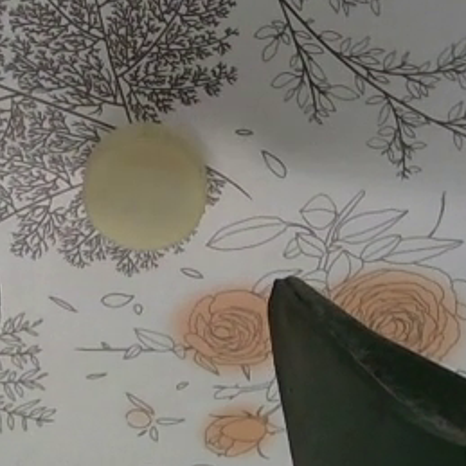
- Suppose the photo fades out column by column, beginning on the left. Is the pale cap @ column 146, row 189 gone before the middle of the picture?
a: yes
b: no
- a
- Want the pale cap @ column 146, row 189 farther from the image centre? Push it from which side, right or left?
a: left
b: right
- b
